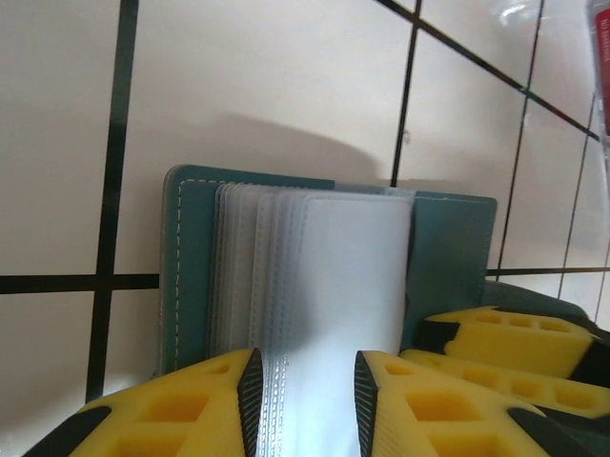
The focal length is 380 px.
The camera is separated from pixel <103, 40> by 84 mm.
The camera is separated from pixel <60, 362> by 87 mm.
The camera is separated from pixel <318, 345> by 106 mm.
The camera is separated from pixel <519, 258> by 225 mm.
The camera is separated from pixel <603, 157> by 290 mm.
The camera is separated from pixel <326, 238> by 100 mm.
